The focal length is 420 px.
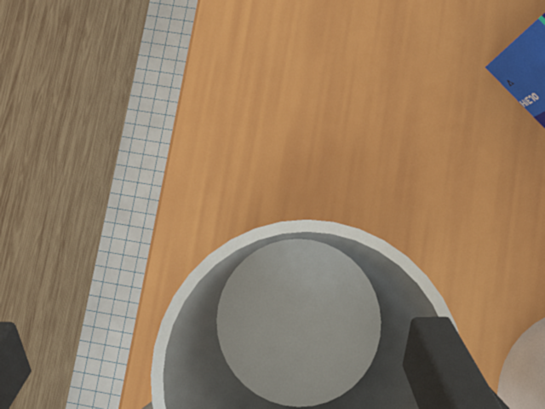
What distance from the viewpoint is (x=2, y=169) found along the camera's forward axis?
1.795 feet

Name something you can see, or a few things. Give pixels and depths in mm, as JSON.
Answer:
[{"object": "mug", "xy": [293, 323], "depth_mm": 181}]

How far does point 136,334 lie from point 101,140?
0.695 m

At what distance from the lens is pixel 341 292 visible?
0.182 metres

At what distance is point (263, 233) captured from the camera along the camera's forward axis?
0.106 meters

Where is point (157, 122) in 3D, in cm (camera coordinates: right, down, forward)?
(-24.2, -17.4, 88.9)

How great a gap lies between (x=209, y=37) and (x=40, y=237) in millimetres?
579

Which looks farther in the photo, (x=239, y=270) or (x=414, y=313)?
(x=239, y=270)

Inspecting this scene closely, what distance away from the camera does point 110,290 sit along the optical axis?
85.6 centimetres

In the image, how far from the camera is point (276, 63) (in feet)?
0.650

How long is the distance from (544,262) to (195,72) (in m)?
0.180

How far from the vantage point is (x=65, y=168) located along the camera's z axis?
694mm

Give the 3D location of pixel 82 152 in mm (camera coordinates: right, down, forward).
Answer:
(-335, -92, 739)

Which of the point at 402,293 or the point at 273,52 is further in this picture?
the point at 273,52

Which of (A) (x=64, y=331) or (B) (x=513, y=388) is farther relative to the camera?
(A) (x=64, y=331)

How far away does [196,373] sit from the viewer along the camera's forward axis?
0.135m

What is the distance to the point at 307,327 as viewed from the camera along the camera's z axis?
0.181 metres

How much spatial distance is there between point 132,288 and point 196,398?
781mm
